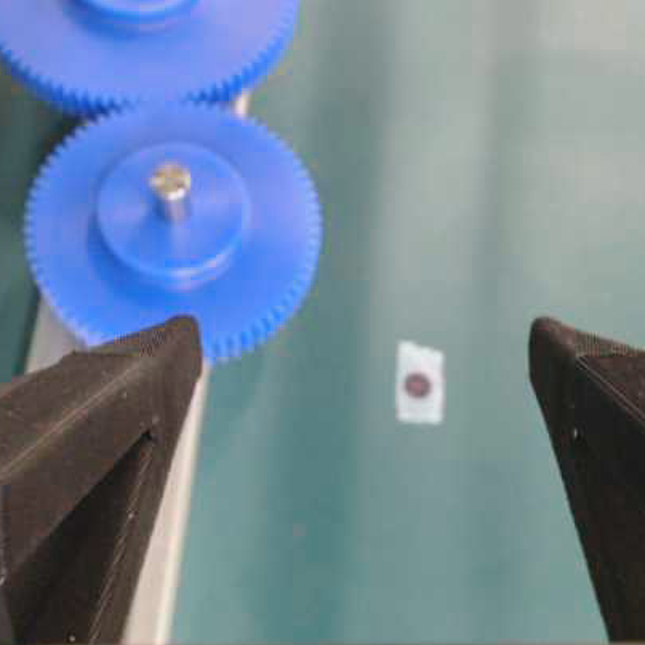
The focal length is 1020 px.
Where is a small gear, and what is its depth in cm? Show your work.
Position in the image: (170, 210)
Edge pixels: (27, 205), (320, 250)
Apparent size = √((320 − 27)² + (250 − 205)²) = 296 px
True size ≈ 10.0 cm
Depth = focal length × true size / apparent size = 1020 × 10.0 / 296 = 34.5 cm
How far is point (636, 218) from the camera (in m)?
0.45
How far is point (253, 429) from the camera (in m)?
0.37
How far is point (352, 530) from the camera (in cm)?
35.6
